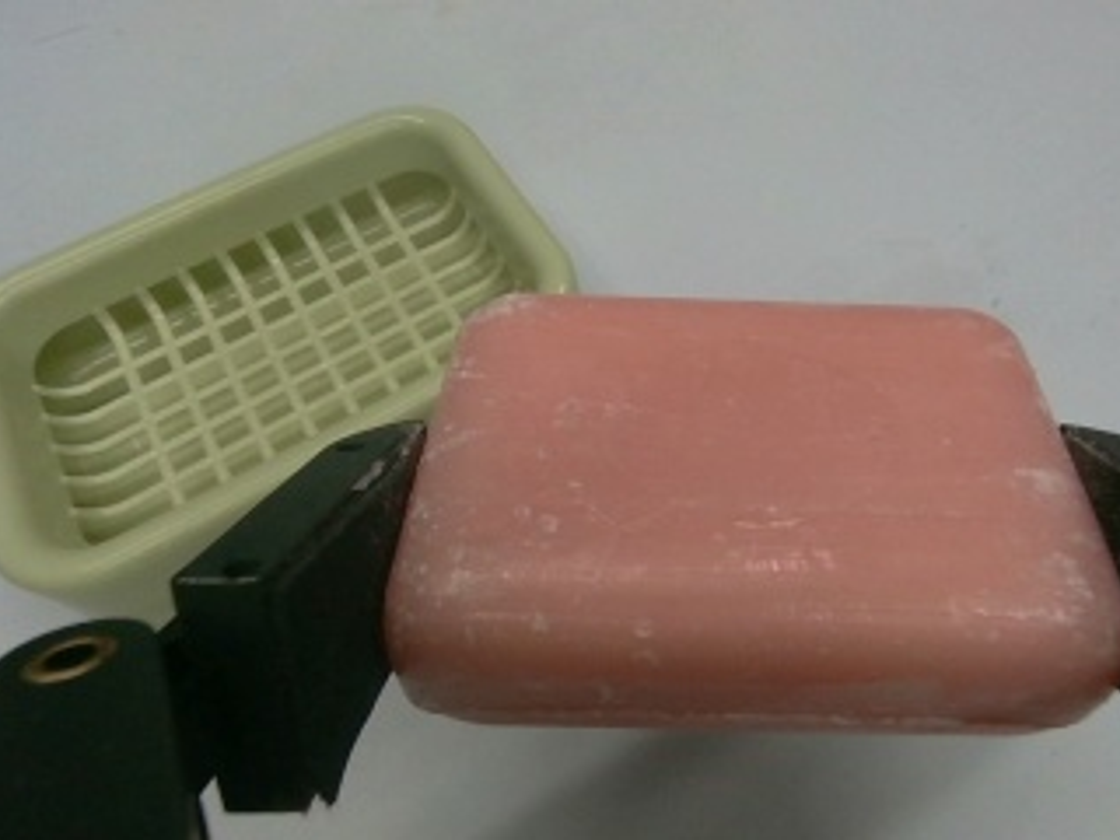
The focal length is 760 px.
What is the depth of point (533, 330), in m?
0.094
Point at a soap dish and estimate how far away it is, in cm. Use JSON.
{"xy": [232, 334], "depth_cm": 18.0}
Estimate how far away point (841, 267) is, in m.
0.203
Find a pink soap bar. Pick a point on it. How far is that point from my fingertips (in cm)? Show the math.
Where the fingertips would meet: pixel (726, 471), depth ~ 11.4 cm
Pink soap bar: pixel (750, 530), depth ~ 7.7 cm
Ahead = object depth - fingertip depth = 7.7 - 11.4 = -3.7 cm
Right of the fingertips ~ -0.1 cm
Down from the fingertips ~ 0.4 cm
Straight-line distance = sqrt(ahead**2 + right**2 + down**2) = sqrt((-3.7)**2 + (-0.1)**2 + 0.4**2) = 3.7 cm
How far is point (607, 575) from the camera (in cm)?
7.4
